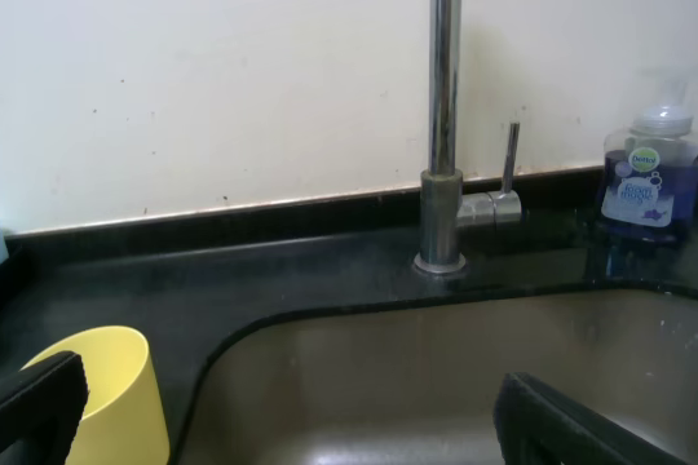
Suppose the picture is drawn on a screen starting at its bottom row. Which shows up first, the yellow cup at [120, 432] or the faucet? The yellow cup
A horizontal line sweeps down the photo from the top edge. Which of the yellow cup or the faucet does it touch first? The faucet
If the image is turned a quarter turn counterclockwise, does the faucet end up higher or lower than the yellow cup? Higher
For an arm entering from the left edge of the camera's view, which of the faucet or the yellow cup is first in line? The yellow cup
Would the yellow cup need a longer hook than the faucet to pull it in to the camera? No
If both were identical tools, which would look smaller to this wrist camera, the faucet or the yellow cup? The faucet
